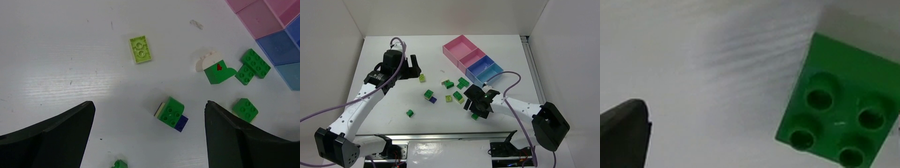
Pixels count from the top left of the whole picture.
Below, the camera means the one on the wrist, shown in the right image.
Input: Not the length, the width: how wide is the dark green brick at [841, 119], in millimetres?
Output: Around 31 mm.
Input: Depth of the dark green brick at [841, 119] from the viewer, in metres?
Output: Around 0.156 m.
